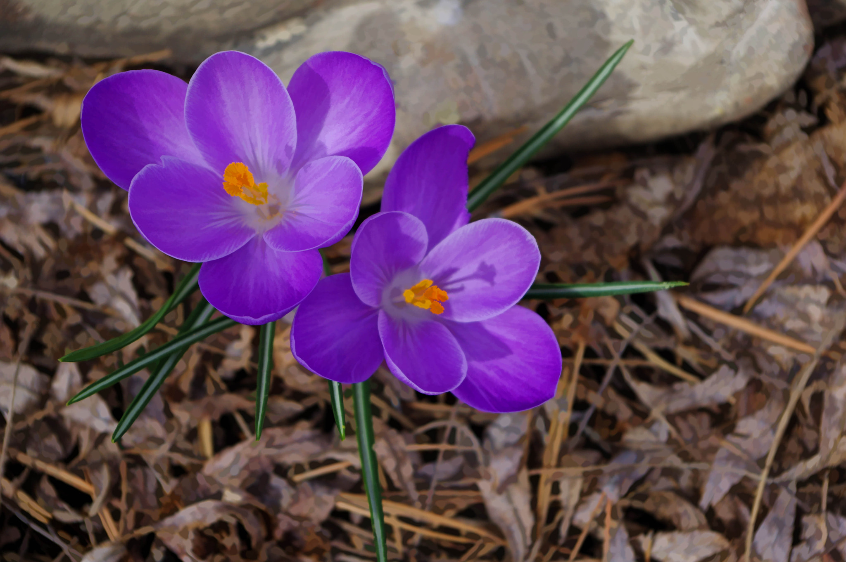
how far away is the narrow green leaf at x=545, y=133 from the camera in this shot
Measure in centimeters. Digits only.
14.6
